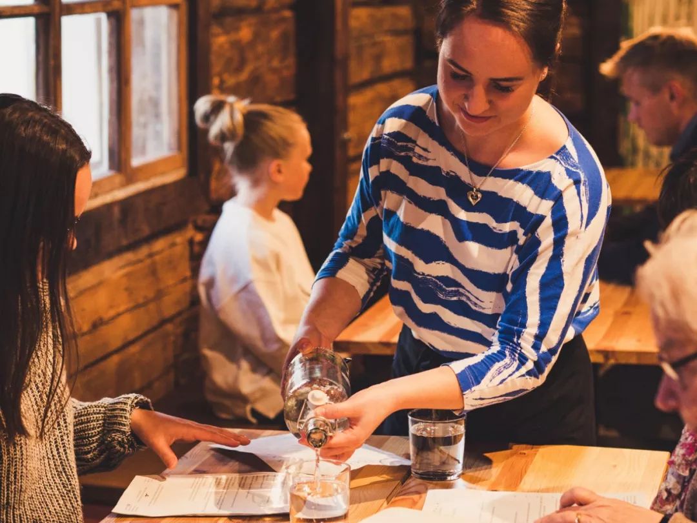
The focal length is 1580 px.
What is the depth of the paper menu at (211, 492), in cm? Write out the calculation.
Edge pixels: (121, 497), (288, 493)
Real size: about 22.2 cm
Apparent size = sqrt((288 - 121)^2 + (497 - 493)^2) = 167 px
Distance from the camera = focal length * real size / apparent size = 1580 * 22.2 / 167 = 210.0 cm
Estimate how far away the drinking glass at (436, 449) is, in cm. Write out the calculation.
Edge pixels: (436, 410), (436, 481)
Real size: about 9.7 cm
Apparent size = 481 - 410 = 71 px
Distance from the camera = focal length * real size / apparent size = 1580 * 9.7 / 71 = 215.9 cm
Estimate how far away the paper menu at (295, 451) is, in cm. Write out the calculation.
Edge pixels: (212, 445), (408, 465)
Real size: about 27.9 cm
Apparent size = sqrt((408 - 212)^2 + (465 - 445)^2) = 197 px
Distance from the camera = focal length * real size / apparent size = 1580 * 27.9 / 197 = 223.8 cm
